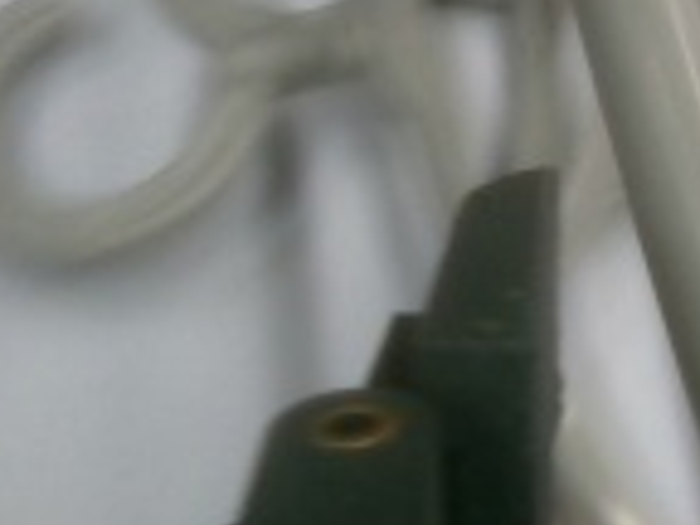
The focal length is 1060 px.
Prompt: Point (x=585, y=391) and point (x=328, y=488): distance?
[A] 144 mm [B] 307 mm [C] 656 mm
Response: A

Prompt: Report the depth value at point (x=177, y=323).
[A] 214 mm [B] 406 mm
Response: A

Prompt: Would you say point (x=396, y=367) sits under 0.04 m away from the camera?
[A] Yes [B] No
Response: B

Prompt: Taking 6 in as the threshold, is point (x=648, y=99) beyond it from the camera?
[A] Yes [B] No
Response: B

